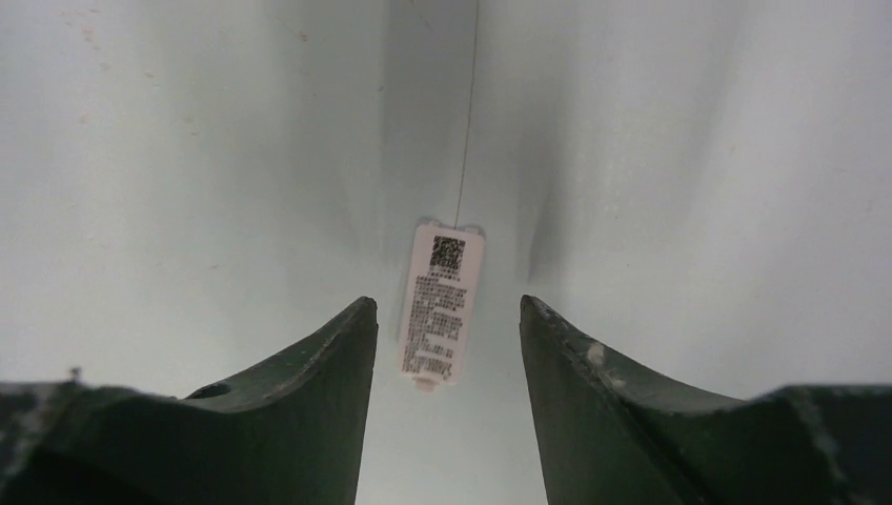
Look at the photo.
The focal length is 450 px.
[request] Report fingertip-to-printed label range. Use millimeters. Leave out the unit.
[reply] 12
